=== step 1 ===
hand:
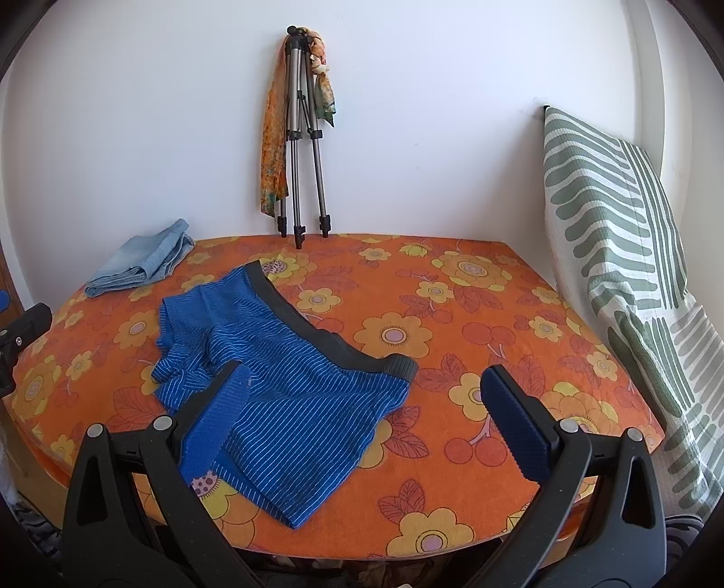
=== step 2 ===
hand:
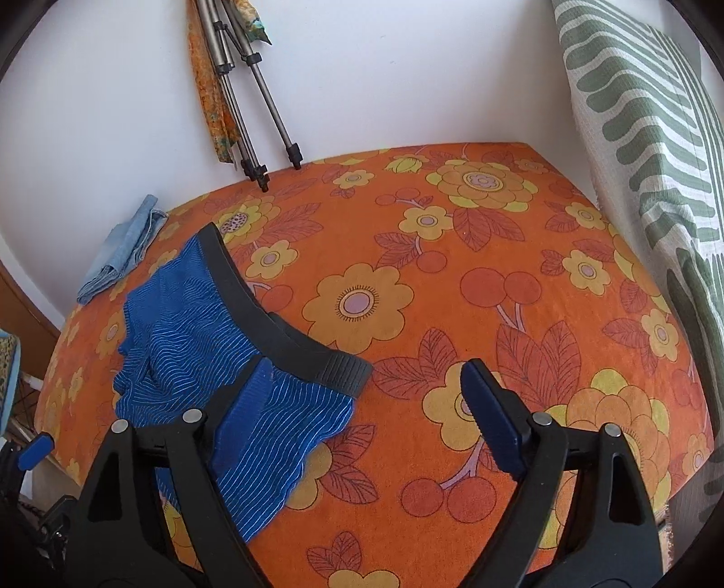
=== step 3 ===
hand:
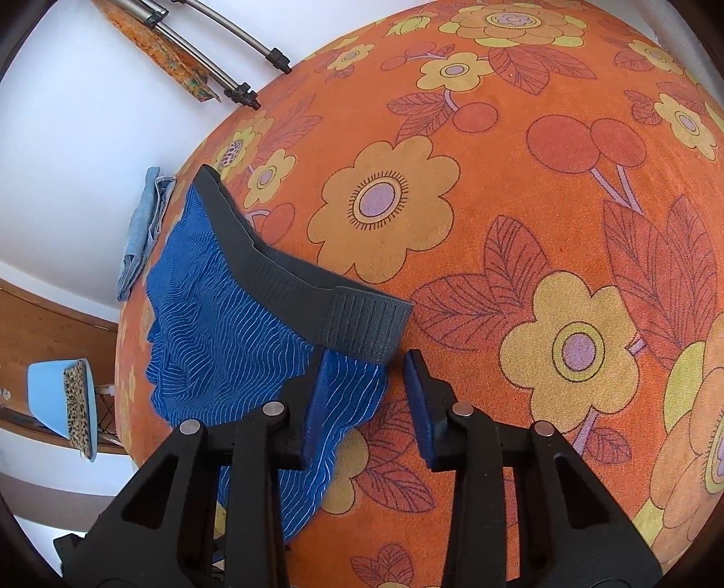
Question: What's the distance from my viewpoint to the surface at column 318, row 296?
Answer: 6.1 inches

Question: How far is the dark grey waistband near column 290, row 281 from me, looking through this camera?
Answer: 6.7 inches

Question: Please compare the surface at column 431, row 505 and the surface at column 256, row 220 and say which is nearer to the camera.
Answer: The surface at column 431, row 505

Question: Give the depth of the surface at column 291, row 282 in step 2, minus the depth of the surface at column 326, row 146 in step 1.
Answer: -11.1 inches

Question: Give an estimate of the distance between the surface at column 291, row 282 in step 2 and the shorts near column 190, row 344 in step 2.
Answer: 5.4 inches

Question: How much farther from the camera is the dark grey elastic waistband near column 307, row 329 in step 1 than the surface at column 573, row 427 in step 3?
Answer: 11.0 inches

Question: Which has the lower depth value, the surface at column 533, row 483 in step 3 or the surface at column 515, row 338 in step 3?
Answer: The surface at column 533, row 483 in step 3

